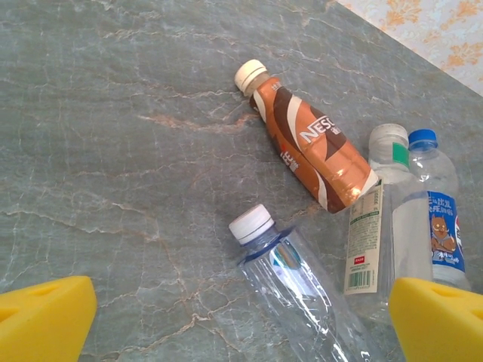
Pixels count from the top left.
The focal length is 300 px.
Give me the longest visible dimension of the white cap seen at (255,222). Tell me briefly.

Roughly 3.0 cm at its longest.

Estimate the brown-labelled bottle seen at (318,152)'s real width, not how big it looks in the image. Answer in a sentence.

That'd be about 5.2 cm.

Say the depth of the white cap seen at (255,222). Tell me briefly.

Roughly 21.7 cm.

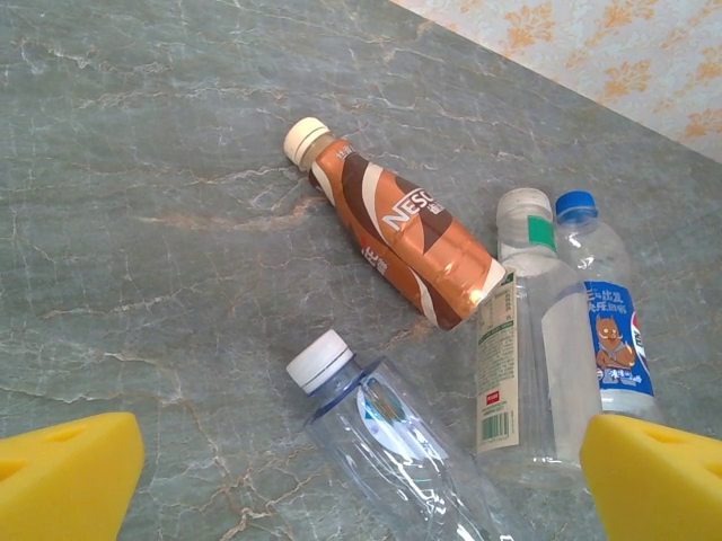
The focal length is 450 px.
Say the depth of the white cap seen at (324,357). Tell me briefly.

Roughly 21.7 cm.

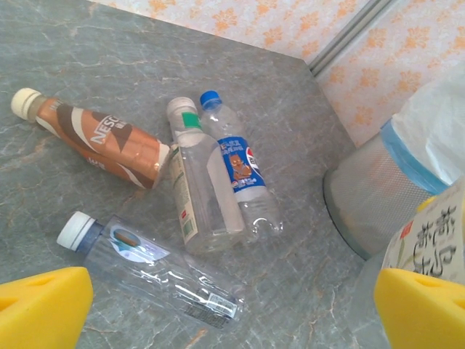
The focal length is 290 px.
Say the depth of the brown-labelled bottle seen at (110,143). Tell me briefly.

Roughly 28.5 cm.

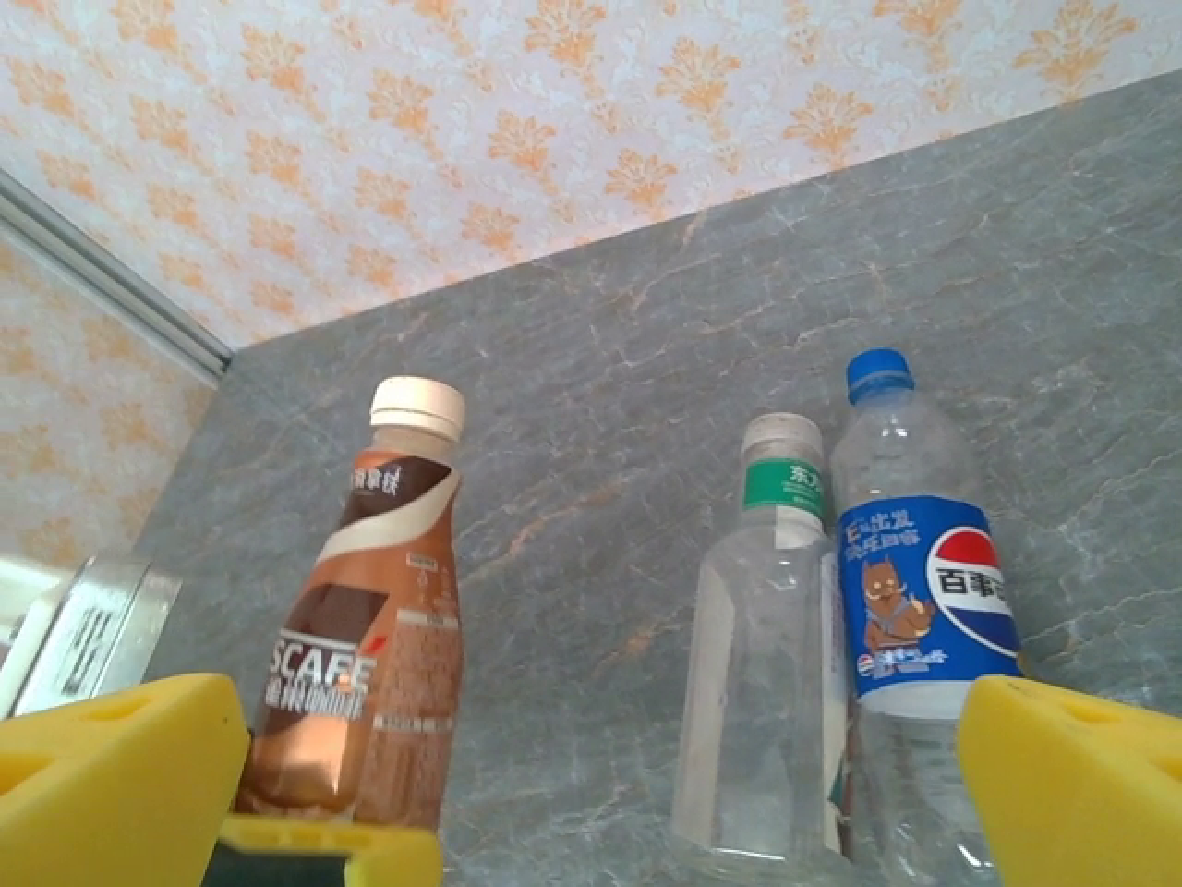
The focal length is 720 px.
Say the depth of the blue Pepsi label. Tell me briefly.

Roughly 26.6 cm.

